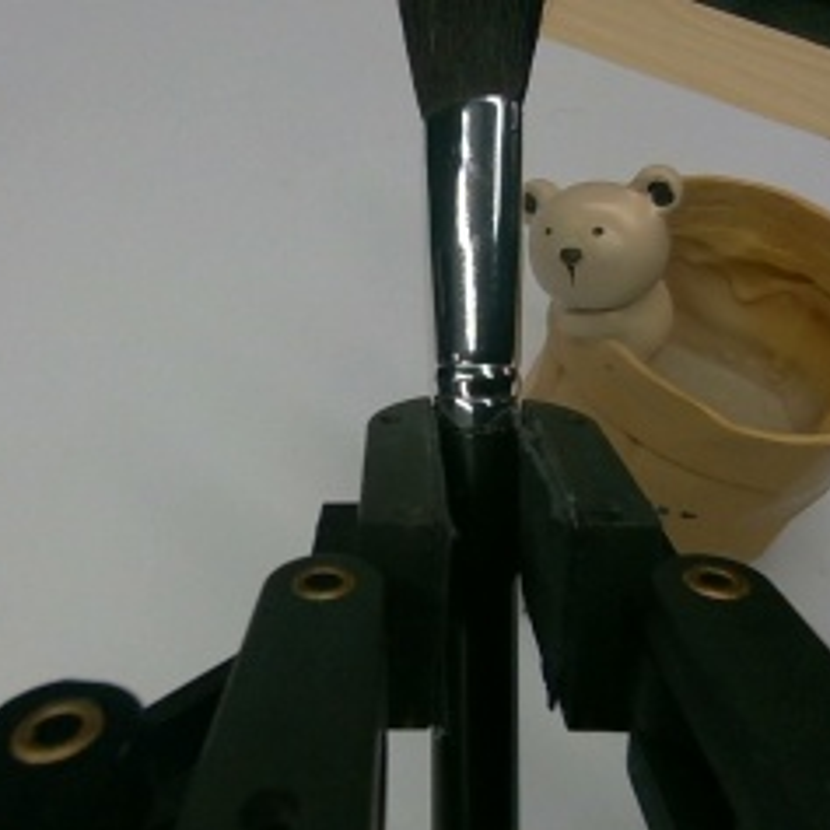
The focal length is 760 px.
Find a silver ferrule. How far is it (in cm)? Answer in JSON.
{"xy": [471, 141], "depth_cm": 8.7}
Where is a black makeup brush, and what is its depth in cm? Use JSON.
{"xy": [471, 36], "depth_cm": 8.6}
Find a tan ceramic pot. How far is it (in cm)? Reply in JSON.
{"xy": [786, 372], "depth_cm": 21.0}
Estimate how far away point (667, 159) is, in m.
0.300
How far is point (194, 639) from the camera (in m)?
0.207
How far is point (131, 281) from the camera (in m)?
0.280
